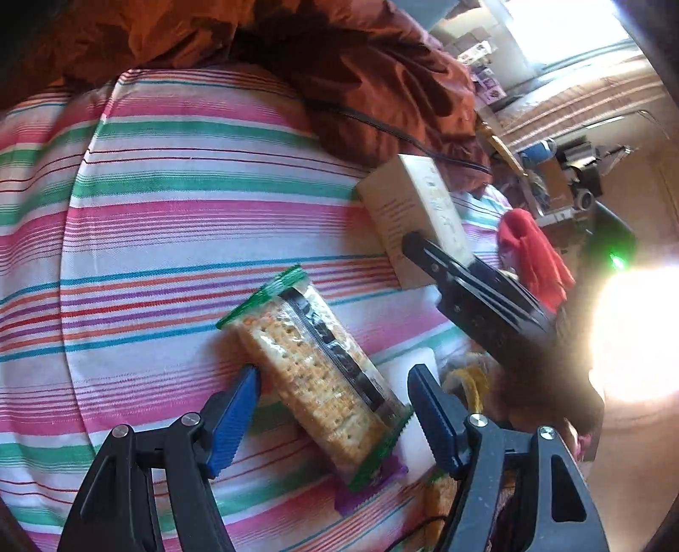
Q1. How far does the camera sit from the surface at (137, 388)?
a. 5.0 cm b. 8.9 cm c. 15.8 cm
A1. b

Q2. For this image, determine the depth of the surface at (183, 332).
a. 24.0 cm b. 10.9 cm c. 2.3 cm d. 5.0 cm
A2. b

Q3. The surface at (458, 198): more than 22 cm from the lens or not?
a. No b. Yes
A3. b

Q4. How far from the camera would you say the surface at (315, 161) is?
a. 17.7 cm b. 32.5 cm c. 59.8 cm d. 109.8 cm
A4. a

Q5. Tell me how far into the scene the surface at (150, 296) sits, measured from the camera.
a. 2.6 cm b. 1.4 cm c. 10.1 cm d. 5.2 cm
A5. c

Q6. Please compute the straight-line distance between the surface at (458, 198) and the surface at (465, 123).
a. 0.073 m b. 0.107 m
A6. b

